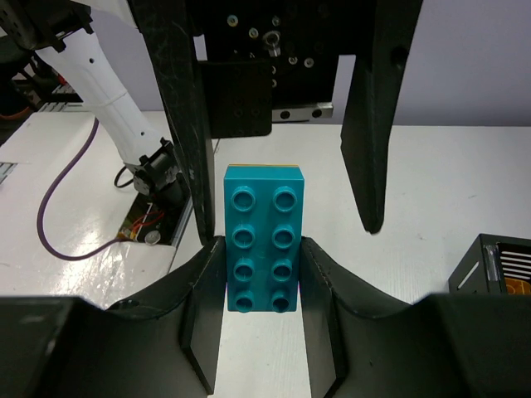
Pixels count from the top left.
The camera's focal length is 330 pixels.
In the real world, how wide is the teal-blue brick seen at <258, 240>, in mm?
In reality, the teal-blue brick seen at <258, 240> is 31 millimeters wide.
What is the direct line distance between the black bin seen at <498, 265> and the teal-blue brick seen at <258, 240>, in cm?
Straight-line distance, the black bin seen at <498, 265> to the teal-blue brick seen at <258, 240>: 35.0 centimeters.
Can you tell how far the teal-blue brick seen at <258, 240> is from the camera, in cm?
From where the picture was taken, the teal-blue brick seen at <258, 240> is about 13.5 centimeters away.
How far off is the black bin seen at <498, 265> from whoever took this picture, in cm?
From the viewpoint of this photo, the black bin seen at <498, 265> is 35.8 centimeters away.
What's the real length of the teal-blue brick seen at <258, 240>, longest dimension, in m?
The physical length of the teal-blue brick seen at <258, 240> comes to roughly 0.064 meters.
